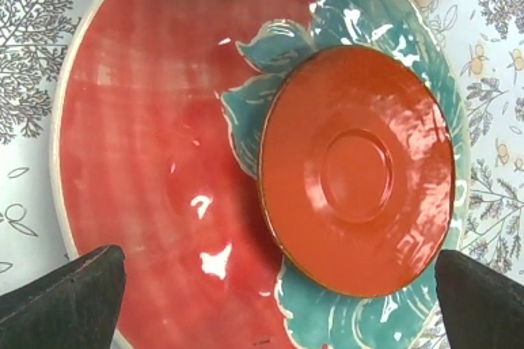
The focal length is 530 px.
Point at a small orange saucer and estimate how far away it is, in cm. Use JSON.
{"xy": [356, 160], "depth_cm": 25.6}
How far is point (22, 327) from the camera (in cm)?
9.3
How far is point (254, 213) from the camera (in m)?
0.238
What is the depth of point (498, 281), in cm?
11.4
